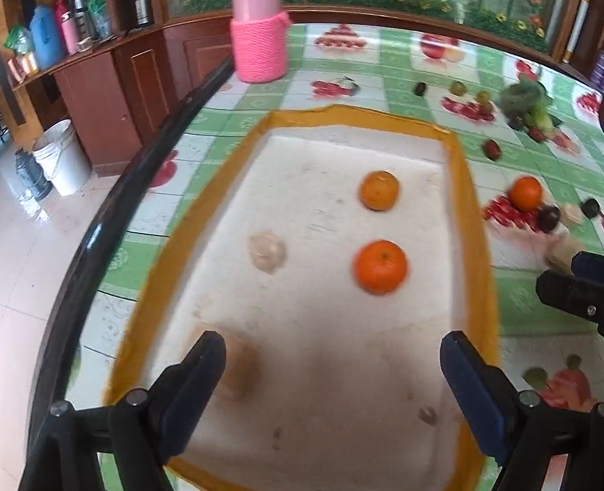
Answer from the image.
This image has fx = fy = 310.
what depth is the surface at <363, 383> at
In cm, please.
16.0 cm
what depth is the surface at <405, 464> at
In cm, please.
12.7 cm
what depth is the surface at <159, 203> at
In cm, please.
25.4 cm
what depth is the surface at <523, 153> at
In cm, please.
30.1 cm
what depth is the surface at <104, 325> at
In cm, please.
18.4 cm
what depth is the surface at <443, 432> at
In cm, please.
13.3 cm
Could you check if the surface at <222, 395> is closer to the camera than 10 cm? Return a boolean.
false
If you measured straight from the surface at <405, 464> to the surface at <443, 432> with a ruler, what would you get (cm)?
2.8 cm
